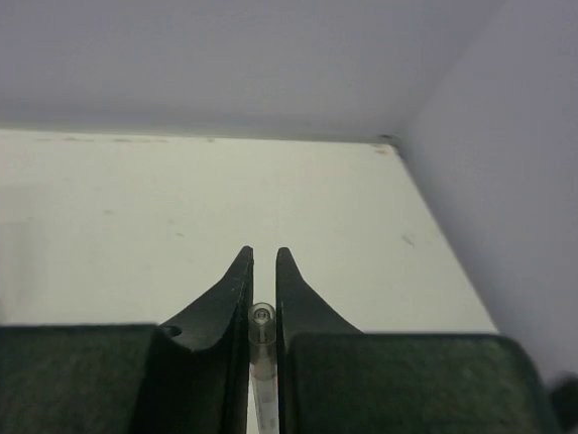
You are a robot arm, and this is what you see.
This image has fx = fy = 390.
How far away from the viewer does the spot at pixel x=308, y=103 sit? The distance between the lens and the spot at pixel x=308, y=103 is 74.5 cm.
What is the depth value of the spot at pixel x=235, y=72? The spot at pixel x=235, y=72 lies at roughly 64.5 cm from the camera.
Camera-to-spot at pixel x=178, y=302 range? The camera is separated from the spot at pixel x=178, y=302 by 53.6 cm.
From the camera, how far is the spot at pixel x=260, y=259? In this image, the depth of the spot at pixel x=260, y=259 is roughly 62.1 cm.
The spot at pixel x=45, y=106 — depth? From the lens, the spot at pixel x=45, y=106 is about 60.8 cm away.
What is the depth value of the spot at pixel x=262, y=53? The distance from the camera to the spot at pixel x=262, y=53 is 62.8 cm.
